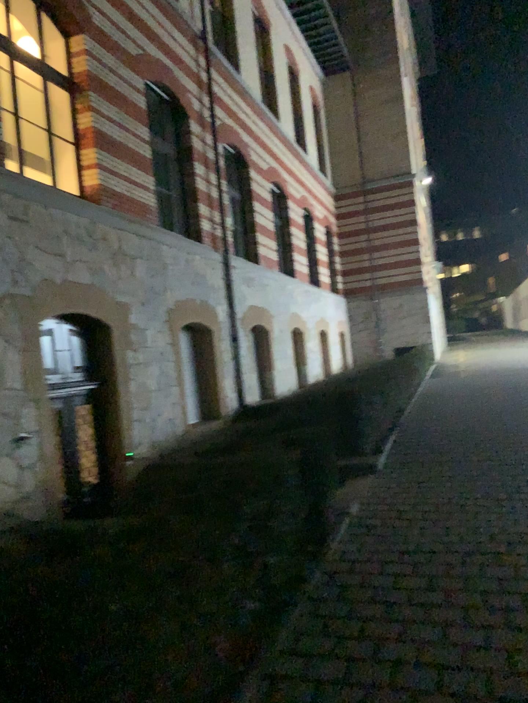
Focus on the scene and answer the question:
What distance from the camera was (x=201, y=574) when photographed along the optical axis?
2609 millimetres

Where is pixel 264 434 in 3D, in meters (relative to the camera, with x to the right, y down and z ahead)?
(0.01, 0.71, 4.63)

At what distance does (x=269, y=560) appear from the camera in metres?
3.17

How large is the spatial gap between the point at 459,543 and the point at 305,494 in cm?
118

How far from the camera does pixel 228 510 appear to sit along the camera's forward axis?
295cm

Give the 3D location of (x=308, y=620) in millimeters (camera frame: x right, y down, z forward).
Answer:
(240, 1471, 3111)

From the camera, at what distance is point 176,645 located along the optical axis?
2328mm

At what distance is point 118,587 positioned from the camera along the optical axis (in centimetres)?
211

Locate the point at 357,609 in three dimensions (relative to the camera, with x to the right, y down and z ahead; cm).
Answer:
(52, 145, 319)

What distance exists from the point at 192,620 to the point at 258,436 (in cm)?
202

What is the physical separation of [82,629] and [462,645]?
185 cm

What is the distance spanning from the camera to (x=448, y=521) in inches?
177

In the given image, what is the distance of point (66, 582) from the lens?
6.34 feet

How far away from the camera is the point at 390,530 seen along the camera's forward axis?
446 cm

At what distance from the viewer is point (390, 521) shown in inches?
183
